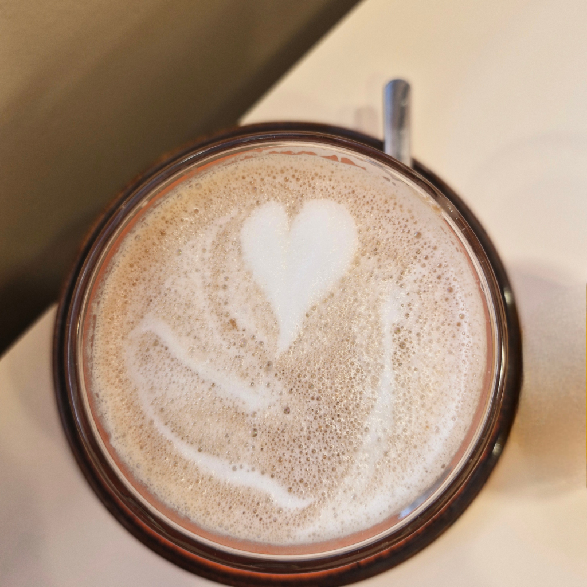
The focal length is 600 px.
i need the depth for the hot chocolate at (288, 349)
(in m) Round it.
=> ~0.12 metres.
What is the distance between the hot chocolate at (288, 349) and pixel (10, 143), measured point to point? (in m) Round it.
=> ~0.08 metres.
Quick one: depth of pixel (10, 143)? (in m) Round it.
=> ~0.14 metres.
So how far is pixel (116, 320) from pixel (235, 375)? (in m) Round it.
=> ~0.03 metres.
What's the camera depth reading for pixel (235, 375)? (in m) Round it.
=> ~0.12 metres.
